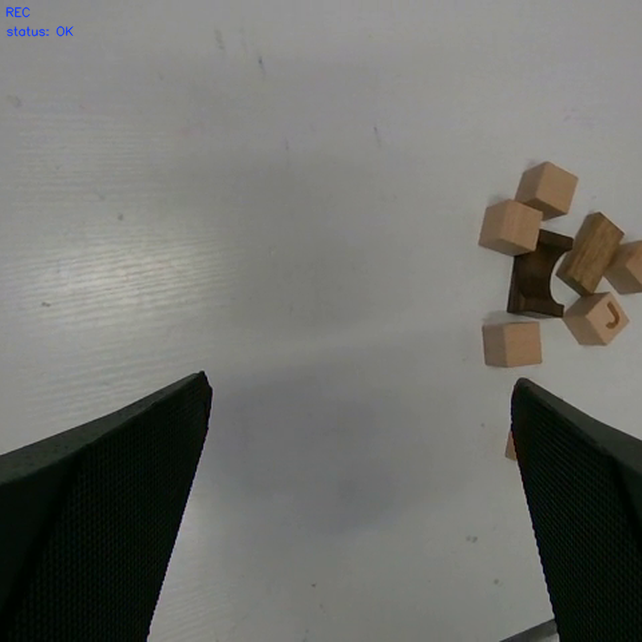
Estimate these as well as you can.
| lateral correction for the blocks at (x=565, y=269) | 147 millimeters right |
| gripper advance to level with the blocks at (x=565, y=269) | 209 millimeters |
